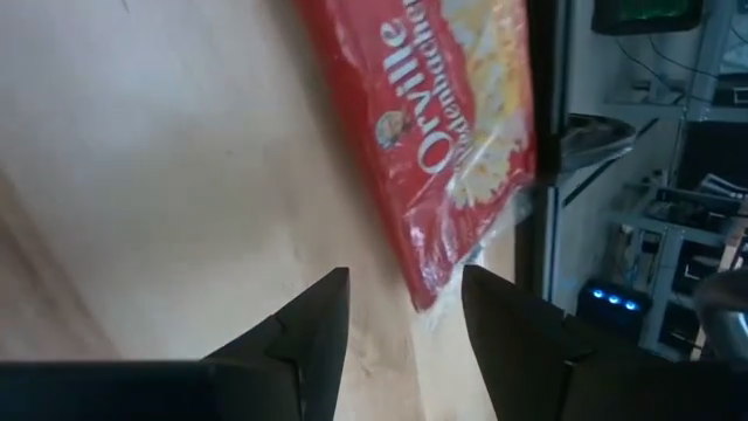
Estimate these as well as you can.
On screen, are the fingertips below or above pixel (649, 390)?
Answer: Above.
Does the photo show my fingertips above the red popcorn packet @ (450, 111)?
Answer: No.
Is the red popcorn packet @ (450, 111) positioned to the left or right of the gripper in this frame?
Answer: Right.
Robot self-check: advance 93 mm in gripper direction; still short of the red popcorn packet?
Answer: No.
